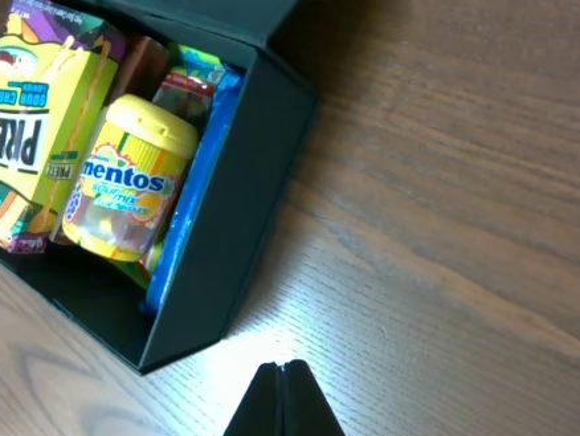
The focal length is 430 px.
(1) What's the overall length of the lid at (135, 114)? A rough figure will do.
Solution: 5 cm
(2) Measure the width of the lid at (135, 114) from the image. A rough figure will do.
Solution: 2 cm
